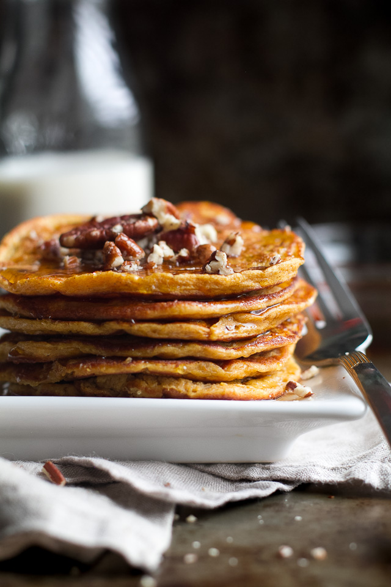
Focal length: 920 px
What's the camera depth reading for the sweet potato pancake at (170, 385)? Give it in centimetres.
27.8cm
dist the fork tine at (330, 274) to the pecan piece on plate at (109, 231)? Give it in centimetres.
10.1cm
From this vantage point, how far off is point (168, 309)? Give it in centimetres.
27.3cm
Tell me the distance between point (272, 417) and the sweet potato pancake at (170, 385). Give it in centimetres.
3.3cm
